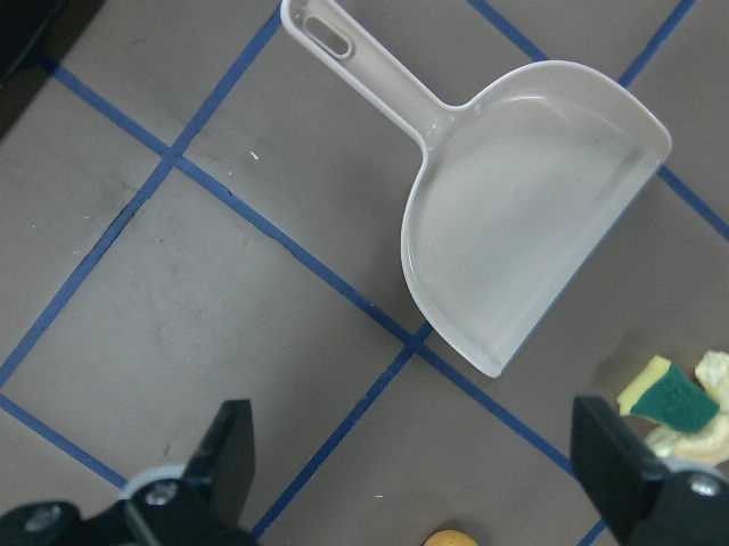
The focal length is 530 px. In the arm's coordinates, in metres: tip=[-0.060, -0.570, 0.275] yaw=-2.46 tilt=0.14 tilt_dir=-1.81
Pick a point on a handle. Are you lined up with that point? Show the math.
Handle: at (325, 29)
Going straight down, the gripper lands at: (359, 278)
Offset right in the picture ≈ -0.021 m
Offset up in the picture ≈ 0.171 m
Picture right, in the arm's axes = (cos(yaw), sin(yaw)) = (cos(-2.46), sin(-2.46)) = (-0.777, -0.630)
Picture up, in the arm's axes = (-sin(yaw), cos(yaw)) = (0.630, -0.777)
Move = offset right * picture right + offset up * picture up = -0.021 * (-0.777, -0.630) + 0.171 * (0.630, -0.777) = (0.124, -0.120) m
Goal = tip + move = (-0.060, -0.570) + (0.124, -0.120) = (0.064, -0.690) m
Length of the move = sqrt(0.124^2 + (-0.120)^2) = 0.173 m
Lined up (within 0.02 m)? 0.173 >= 0.02, so no
